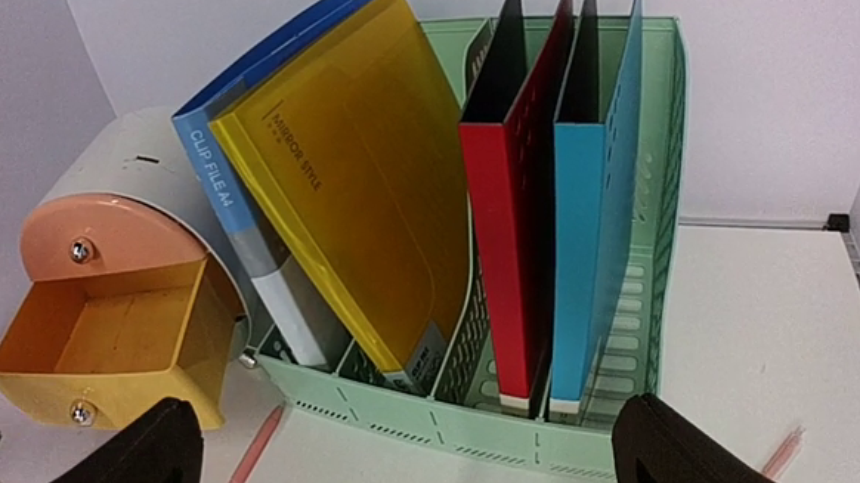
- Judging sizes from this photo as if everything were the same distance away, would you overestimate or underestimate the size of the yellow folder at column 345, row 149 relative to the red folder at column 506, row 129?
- Underestimate.
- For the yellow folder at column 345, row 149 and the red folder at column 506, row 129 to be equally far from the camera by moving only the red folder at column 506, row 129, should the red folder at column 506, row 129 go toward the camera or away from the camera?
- Away from the camera.
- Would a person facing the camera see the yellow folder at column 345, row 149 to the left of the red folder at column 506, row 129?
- No.
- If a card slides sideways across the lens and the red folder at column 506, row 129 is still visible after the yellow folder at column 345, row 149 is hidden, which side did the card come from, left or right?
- Left.
